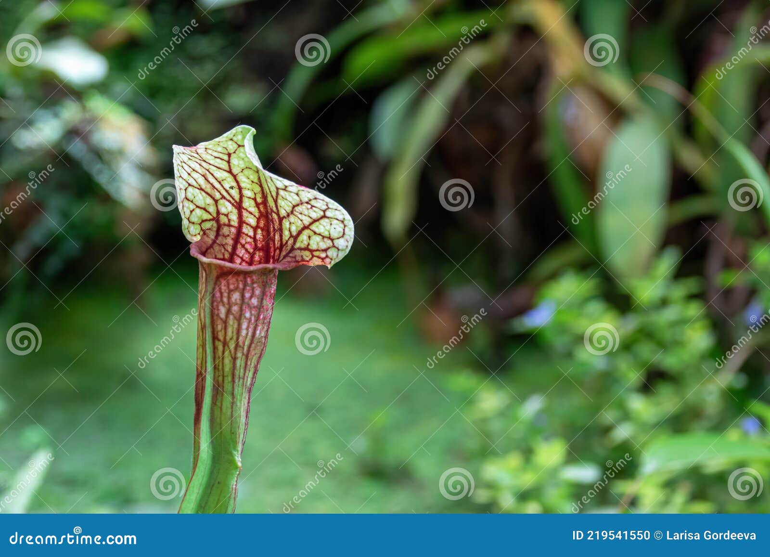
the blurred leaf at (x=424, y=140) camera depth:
32.3 in
